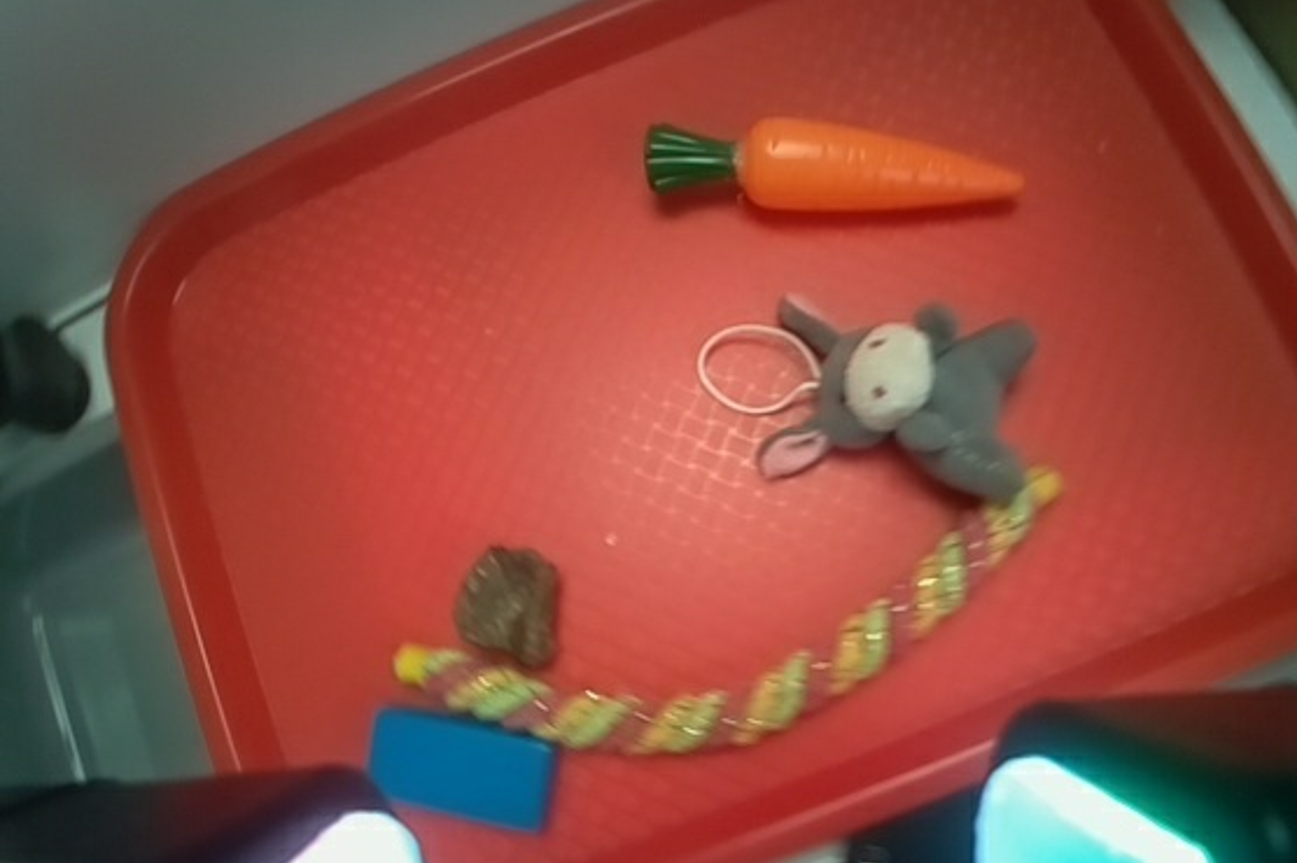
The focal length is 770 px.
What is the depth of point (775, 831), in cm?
23.5
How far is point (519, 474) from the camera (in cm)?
26.9
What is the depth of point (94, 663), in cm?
28.1
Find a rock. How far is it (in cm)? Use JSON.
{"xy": [509, 605], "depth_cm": 23.8}
